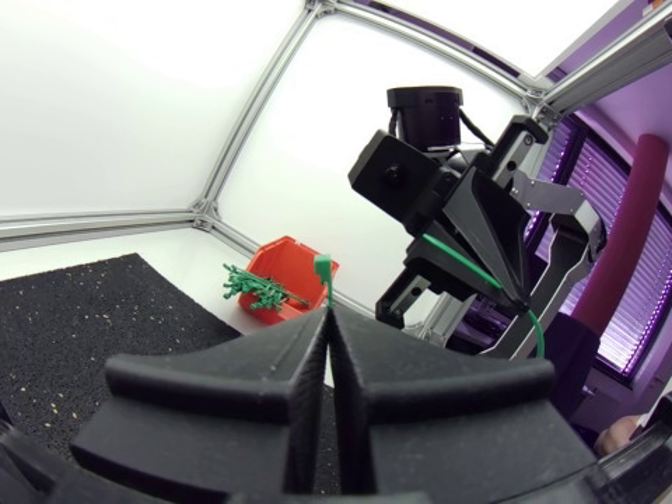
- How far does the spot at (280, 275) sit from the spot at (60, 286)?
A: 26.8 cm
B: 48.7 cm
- B
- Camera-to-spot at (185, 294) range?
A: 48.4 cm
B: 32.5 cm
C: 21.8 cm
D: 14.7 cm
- A
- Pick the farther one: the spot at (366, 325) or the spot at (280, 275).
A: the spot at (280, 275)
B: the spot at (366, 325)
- A
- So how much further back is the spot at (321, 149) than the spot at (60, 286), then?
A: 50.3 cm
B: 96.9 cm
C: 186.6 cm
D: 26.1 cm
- A
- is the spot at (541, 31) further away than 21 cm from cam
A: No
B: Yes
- B
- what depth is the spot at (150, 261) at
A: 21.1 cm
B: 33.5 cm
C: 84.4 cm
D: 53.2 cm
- D
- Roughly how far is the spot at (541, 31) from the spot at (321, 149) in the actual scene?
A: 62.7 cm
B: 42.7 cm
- A
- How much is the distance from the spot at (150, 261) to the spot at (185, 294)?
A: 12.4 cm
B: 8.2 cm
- A
